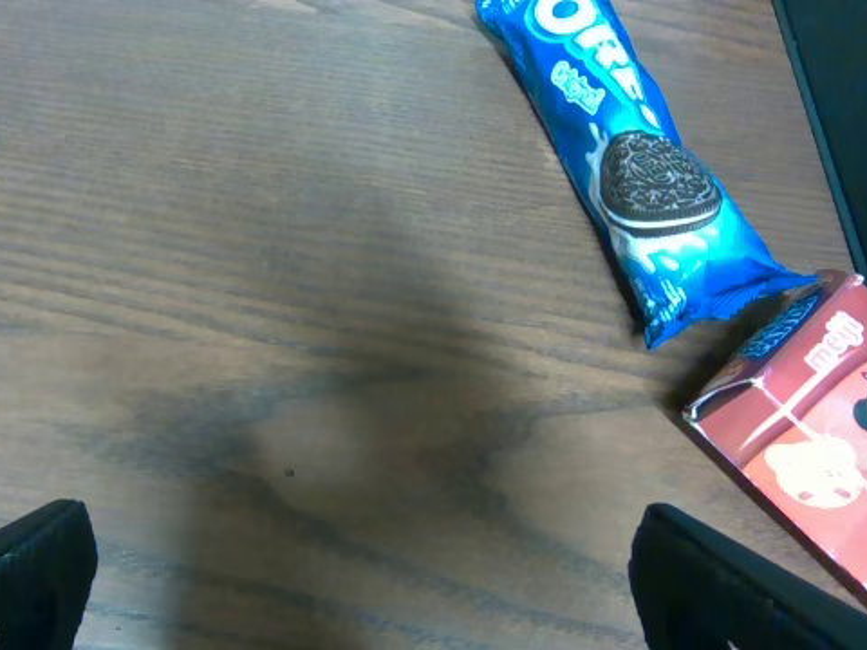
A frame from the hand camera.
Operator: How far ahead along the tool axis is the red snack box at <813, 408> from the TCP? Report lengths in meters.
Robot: 0.076
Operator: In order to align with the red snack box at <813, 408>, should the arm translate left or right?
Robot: right
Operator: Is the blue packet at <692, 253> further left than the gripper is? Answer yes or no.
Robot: No
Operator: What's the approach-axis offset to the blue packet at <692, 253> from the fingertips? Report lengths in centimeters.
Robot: 11.8
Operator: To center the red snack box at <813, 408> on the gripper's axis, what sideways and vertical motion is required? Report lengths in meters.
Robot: 0.138 right, 0.027 down
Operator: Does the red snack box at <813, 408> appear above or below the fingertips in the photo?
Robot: Above
